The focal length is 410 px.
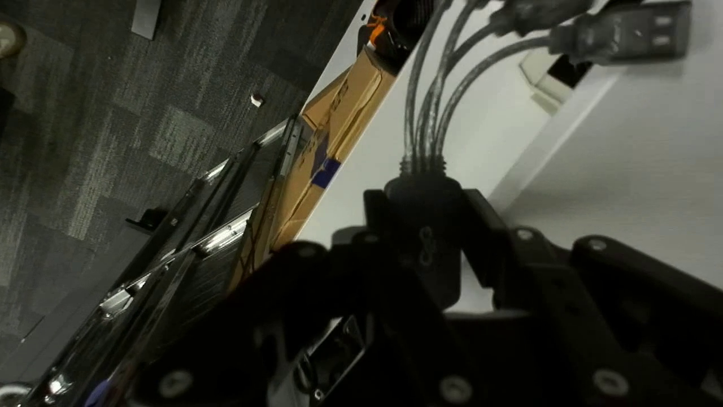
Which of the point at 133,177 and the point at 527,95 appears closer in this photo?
the point at 527,95

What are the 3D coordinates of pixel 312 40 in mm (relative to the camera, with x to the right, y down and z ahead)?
(-187, -555, 1450)

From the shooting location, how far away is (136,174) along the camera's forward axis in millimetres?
1631

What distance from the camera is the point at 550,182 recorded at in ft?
0.53

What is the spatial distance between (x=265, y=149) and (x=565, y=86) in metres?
1.06

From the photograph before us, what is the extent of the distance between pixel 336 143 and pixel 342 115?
7.1 centimetres

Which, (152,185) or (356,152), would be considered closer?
(356,152)

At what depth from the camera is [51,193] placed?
1.65 metres

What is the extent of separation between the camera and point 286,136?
1.17 meters

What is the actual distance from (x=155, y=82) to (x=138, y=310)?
3.494 ft

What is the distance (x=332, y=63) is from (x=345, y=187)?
87.9 cm

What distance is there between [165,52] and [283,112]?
1.467ft

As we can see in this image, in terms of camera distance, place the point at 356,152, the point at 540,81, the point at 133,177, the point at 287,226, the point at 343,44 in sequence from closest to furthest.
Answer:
the point at 540,81, the point at 356,152, the point at 287,226, the point at 343,44, the point at 133,177

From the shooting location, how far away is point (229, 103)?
153.0 centimetres

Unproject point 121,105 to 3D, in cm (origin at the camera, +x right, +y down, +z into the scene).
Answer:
(-89.6, -34.3, 151.3)

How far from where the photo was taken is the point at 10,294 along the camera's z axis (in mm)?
1850

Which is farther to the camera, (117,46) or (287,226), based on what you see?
(117,46)

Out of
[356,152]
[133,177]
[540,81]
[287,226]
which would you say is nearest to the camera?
[540,81]

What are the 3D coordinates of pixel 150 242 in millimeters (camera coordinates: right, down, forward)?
(-543, 110, 1043)

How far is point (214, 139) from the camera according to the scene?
1.58 metres

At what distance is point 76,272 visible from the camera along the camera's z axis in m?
1.81

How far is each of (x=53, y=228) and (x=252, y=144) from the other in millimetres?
1029

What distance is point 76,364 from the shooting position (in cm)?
64.7
